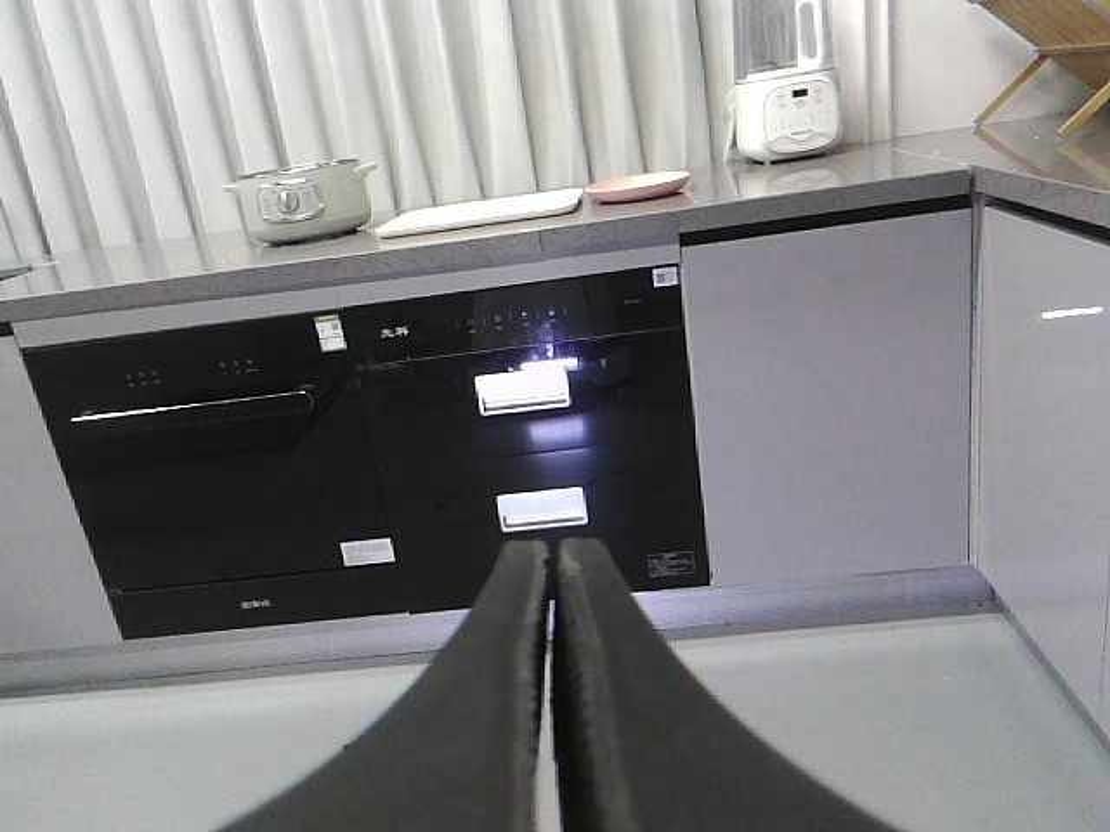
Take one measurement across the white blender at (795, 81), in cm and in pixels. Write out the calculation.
True span ≈ 20.0 cm
Endpoints: (736, 81), (838, 81)
Span in pixels = 838 - 736 = 102 px
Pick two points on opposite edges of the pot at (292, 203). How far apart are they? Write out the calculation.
True span ≈ 23.9 cm
Endpoints: (241, 211), (367, 192)
Span in pixels = √((367 - 241)² + (211 - 192)²) = 127 px
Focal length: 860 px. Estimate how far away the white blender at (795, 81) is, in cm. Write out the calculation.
Depth = focal length × true span / span in pixels = 860 × 20.0 / 102 = 168.6 cm
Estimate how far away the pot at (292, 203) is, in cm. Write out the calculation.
Depth = focal length × true span / span in pixels = 860 × 23.9 / 127 = 161.8 cm
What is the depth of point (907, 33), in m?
1.850
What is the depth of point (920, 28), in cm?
184.7
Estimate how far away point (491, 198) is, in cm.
200.4
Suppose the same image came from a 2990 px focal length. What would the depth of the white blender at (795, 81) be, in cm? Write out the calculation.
Depth = focal length × true span / span in pixels = 2990 × 20.0 / 102 = 586.3 cm
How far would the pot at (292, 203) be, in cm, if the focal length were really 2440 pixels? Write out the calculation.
Depth = focal length × true span / span in pixels = 2440 × 23.9 / 127 = 459.2 cm
